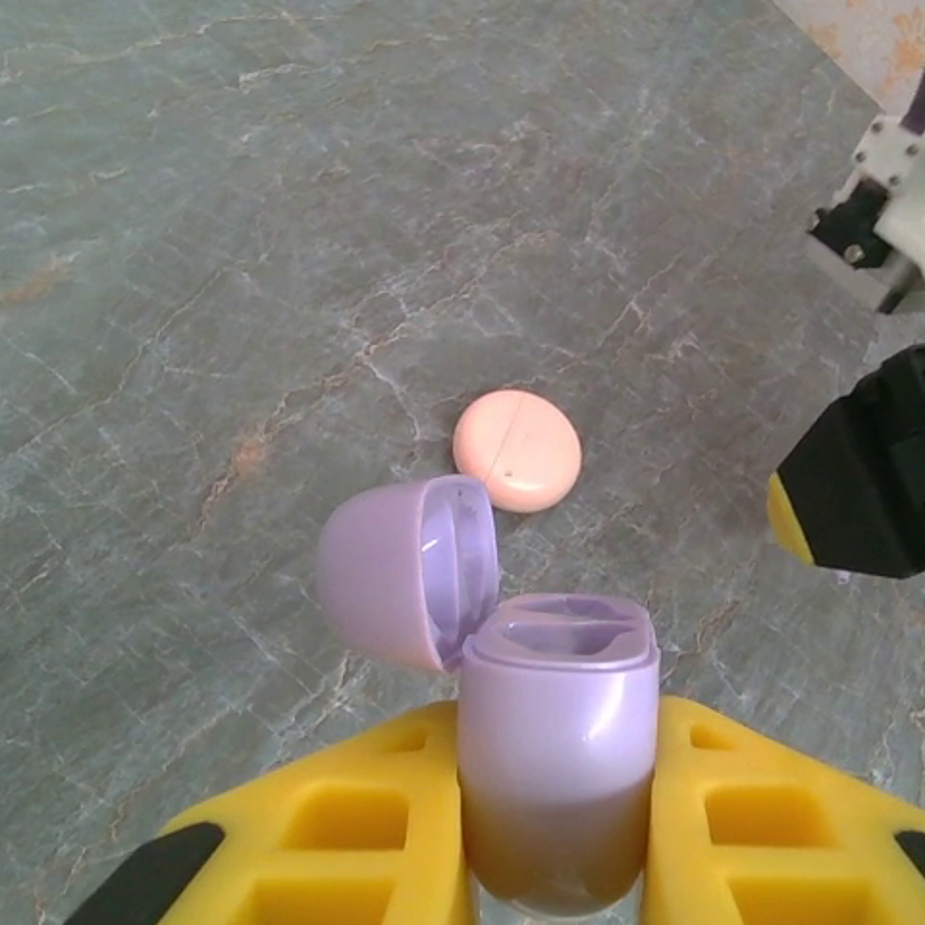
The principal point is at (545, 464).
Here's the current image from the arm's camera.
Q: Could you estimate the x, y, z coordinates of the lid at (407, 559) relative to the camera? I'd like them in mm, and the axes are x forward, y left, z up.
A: (72, 13, -9)
